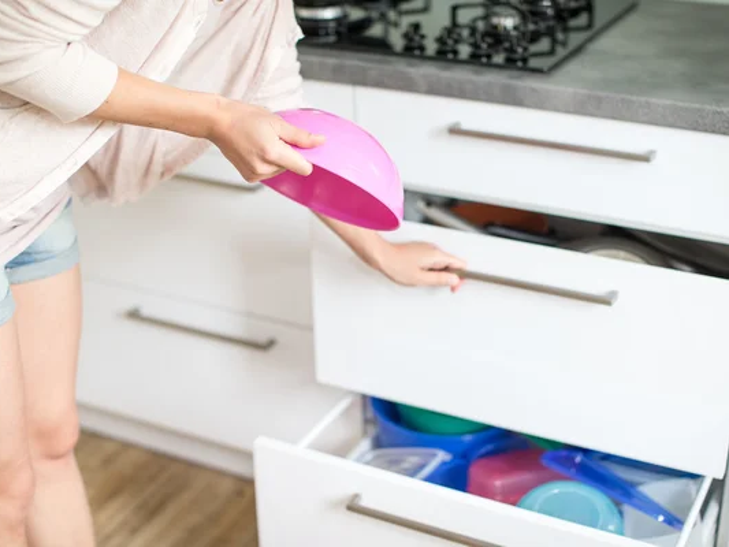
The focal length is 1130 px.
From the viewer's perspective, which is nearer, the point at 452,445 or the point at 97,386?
the point at 452,445

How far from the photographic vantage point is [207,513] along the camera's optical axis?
6.34ft

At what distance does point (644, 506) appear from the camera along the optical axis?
149 cm

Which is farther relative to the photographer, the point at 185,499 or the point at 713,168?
the point at 185,499

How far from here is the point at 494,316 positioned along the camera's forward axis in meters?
1.48

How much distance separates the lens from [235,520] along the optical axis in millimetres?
1913

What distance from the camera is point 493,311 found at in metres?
1.48

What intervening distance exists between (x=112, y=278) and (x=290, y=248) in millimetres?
389

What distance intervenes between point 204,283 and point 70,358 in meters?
0.42

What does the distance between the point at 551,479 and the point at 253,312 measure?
0.54 m

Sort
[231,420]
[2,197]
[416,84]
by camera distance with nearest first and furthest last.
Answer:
1. [2,197]
2. [416,84]
3. [231,420]

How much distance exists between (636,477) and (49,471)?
2.65ft

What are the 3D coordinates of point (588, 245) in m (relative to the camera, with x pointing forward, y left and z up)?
(1.55, -0.31, 0.04)

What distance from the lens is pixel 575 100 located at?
1.39 m

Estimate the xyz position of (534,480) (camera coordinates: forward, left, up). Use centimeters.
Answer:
(161, -24, -30)

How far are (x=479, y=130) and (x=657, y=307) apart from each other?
0.33 m

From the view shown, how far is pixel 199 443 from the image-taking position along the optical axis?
80.6 inches

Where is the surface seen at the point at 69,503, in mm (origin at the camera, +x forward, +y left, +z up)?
(1511, 395, -308)

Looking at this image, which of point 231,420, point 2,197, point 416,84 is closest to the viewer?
point 2,197

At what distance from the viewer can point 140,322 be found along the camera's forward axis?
194 cm

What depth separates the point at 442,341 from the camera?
5.04 feet

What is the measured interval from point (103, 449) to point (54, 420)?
70 centimetres
